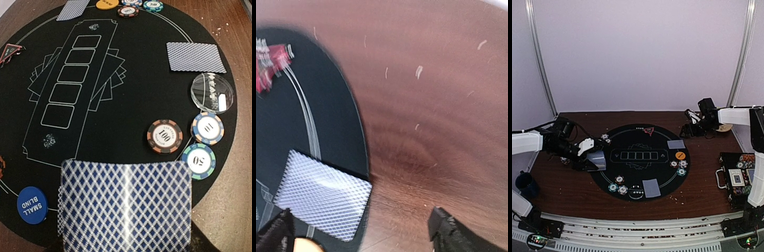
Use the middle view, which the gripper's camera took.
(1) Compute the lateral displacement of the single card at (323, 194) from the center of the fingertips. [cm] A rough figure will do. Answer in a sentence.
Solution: Relative to the jaws, the side-to-side position of the single card at (323, 194) is 4cm left.
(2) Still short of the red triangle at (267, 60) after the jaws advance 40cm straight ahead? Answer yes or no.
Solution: No
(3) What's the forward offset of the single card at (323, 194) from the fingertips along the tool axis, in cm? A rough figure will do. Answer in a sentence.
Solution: Looking down the gripper's axis, the fingertips are behind the single card at (323, 194) by 6cm.
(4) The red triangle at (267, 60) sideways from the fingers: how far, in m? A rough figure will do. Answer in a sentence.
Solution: Lining my fingers up with the red triangle at (267, 60) takes a sideways move of 0.12m left.
